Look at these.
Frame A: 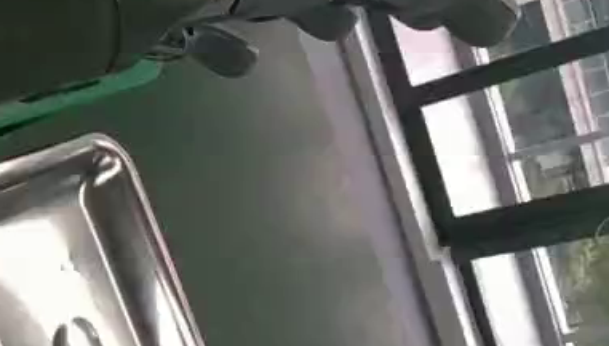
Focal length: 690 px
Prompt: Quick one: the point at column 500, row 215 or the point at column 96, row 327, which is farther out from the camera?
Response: Of the point at column 96, row 327 and the point at column 500, row 215, the more remote from the camera is the point at column 500, row 215.

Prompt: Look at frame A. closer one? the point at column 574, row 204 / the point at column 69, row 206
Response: From the camera's viewpoint, the closer of the point at column 574, row 204 and the point at column 69, row 206 is the point at column 69, row 206.

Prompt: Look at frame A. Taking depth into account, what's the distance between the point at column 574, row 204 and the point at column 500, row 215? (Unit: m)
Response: The 3D distance between the point at column 574, row 204 and the point at column 500, row 215 comes to 0.25 m.

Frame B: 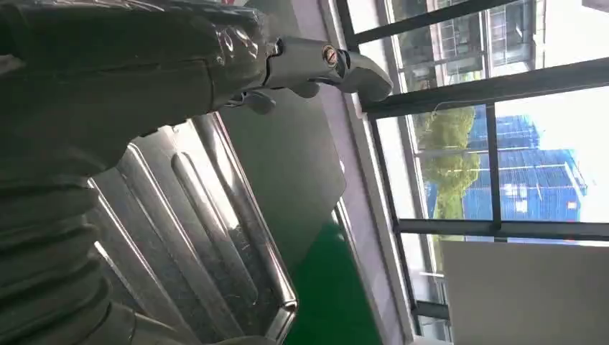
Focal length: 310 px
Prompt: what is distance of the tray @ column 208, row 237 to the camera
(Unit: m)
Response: The depth of the tray @ column 208, row 237 is 0.31 m.

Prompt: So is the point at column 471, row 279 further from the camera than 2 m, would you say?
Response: yes

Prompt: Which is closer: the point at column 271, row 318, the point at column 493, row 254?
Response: In this photo, of the point at column 271, row 318 and the point at column 493, row 254, the one closer to the camera is the point at column 271, row 318.

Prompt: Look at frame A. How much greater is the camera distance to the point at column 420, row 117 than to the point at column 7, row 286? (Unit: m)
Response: Relative to the point at column 7, row 286, the point at column 420, row 117 is further back by 2.11 m.

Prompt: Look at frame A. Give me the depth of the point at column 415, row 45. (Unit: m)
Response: The camera sees the point at column 415, row 45 at a depth of 2.34 m.

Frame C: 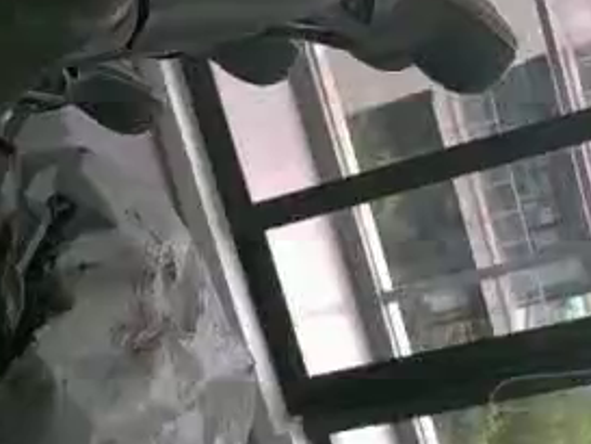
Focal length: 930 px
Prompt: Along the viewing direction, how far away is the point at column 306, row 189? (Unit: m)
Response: The camera's distance to the point at column 306, row 189 comes out to 2.47 m.

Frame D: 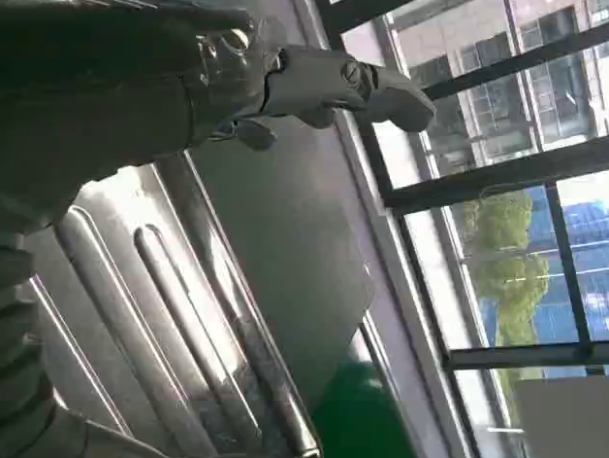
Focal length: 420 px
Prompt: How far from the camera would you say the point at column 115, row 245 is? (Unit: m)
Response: The point at column 115, row 245 appears at a camera distance of 0.27 m.

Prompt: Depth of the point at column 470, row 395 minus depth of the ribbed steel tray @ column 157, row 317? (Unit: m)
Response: Along the optical axis, the point at column 470, row 395 is offset behind the ribbed steel tray @ column 157, row 317 by 2.64 m.

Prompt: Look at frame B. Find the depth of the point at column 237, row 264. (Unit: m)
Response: The image puts the point at column 237, row 264 at a depth of 0.34 m.

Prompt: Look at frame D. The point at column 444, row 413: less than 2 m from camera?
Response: no

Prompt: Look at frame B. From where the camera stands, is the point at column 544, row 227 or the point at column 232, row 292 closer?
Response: Between the point at column 232, row 292 and the point at column 544, row 227, the nearer to the camera turns out to be the point at column 232, row 292.

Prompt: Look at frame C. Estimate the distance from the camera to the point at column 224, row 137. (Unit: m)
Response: The point at column 224, row 137 sits 2.40 m from the camera.

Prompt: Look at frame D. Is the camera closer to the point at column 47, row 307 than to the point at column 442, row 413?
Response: yes

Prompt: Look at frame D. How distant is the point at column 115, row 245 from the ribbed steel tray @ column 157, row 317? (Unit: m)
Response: Measured point to point, the ribbed steel tray @ column 157, row 317 and the point at column 115, row 245 are 0.05 m apart.

